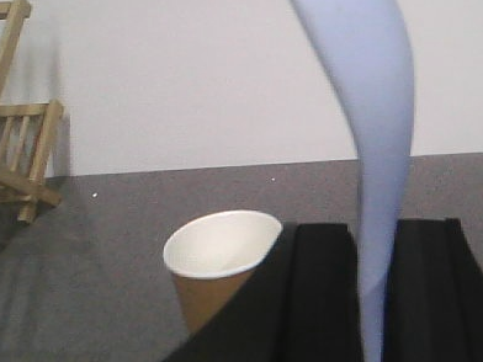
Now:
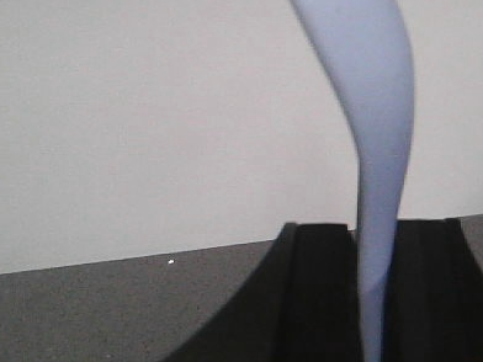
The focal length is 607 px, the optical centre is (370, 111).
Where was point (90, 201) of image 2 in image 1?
[231, 120]
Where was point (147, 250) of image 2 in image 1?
[269, 162]
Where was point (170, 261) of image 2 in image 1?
[287, 170]
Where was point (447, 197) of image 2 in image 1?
out of view
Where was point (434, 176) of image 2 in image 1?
out of view
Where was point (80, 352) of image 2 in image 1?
hidden
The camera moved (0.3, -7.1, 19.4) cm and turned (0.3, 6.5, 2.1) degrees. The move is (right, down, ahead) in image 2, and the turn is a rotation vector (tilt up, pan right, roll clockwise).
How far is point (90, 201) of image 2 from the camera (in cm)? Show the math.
In image 1: (231, 120)
Lens distortion: small
Without the rotation = (231, 120) rotated by (-0.3, -6.5, -2.1) degrees = (157, 130)
Shift in y = 130 - 201 = -71 px
Pixels from centre = 130 - 111 = 19 px
Depth = (focal length · move down - pixels from centre · move ahead) / shift = (607 · (-7.1) - 19 · 19.4) / (-71) = (-4309.7 - 368.6) / (-71) = -4678.3 / (-71) = 65.9 cm
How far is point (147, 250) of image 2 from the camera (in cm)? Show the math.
In image 1: (269, 162)
Lens distortion: small
Without the rotation = (269, 162) rotated by (-0.3, -6.5, -2.1) degrees = (199, 172)
Shift in y = 172 - 250 = -78 px
Pixels from centre = 172 - 111 = 61 px
Depth = (focal length · move down - pixels from centre · move ahead) / shift = (607 · (-7.1) - 61 · 19.4) / (-78) = (-4309.7 - 1183.4) / (-78) = -5493.1 / (-78) = 70.4 cm
